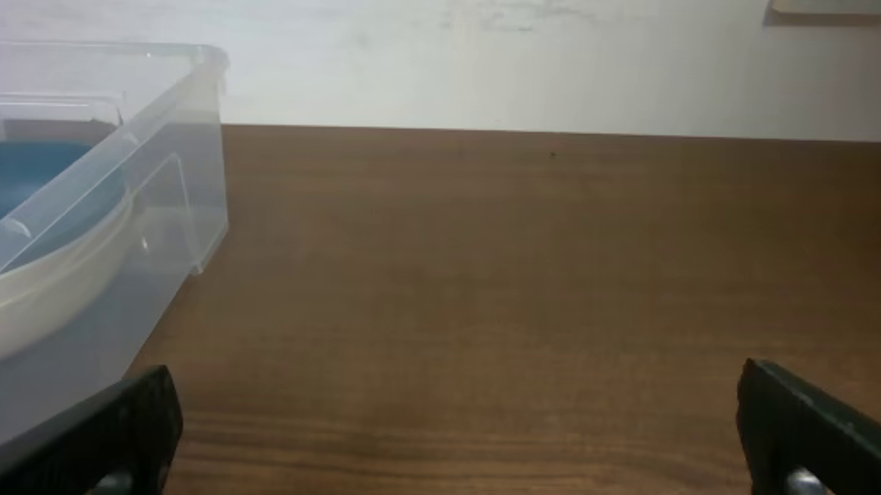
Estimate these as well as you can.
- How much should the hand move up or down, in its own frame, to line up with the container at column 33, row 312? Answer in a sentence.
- It's 7 cm down in the gripper's frame.
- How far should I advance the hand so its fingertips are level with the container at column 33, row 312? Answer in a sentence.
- The container is 11 cm ahead.
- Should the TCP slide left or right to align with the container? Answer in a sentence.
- The answer is left.
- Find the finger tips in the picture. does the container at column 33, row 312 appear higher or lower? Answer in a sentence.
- The container at column 33, row 312 is higher in the picture.
